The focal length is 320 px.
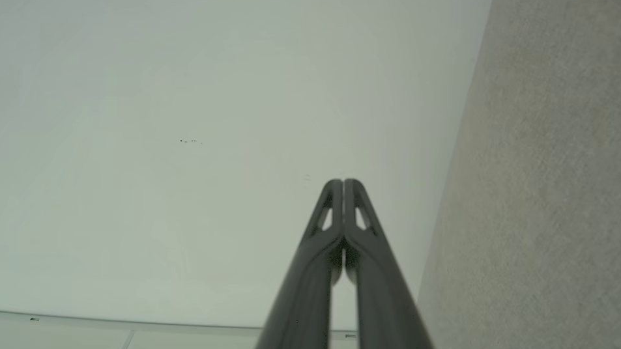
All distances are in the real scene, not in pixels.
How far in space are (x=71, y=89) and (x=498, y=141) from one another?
0.67m

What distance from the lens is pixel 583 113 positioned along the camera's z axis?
161 millimetres

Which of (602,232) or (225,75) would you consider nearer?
(602,232)

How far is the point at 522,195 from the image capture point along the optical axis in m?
0.22

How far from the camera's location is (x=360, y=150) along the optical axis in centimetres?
58.1

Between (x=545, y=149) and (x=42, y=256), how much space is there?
97.9cm

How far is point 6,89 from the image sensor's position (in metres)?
0.58

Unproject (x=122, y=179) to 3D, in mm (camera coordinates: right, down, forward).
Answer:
(-365, 9, 653)

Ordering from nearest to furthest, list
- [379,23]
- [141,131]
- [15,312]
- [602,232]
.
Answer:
1. [602,232]
2. [379,23]
3. [141,131]
4. [15,312]

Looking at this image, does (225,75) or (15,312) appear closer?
(225,75)

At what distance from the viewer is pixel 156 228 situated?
70.7 centimetres

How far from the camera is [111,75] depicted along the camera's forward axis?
55.8cm

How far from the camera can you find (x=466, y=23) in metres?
0.47

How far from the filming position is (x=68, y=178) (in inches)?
25.98

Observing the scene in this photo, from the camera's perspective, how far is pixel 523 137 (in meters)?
0.22

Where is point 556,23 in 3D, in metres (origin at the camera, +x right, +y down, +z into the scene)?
(0.157, -0.097, 0.184)

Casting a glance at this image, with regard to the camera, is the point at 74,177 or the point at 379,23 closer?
the point at 379,23

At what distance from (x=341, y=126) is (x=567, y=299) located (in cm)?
43.2

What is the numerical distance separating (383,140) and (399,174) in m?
0.08

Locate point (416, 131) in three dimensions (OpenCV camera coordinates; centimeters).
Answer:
(19.0, -7.7, 55.5)

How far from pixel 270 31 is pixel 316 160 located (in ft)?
0.76

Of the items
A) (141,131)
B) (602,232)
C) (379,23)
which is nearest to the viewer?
(602,232)

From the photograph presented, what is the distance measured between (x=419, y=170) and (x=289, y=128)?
257 millimetres
